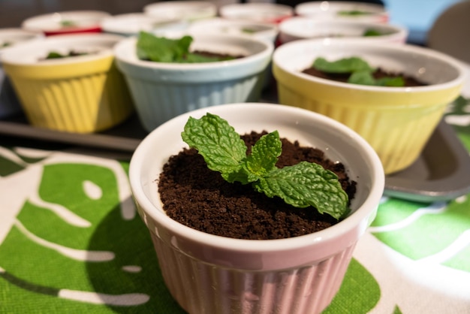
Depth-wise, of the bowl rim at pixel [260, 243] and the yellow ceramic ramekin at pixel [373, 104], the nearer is the bowl rim.
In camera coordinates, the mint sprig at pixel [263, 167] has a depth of 184 millimeters.
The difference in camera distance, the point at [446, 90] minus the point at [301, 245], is 79 millimeters.
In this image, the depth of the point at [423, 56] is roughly 277 millimeters.
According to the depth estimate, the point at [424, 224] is 224 millimeters from the camera.
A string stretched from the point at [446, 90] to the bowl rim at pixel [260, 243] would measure 132 millimeters.
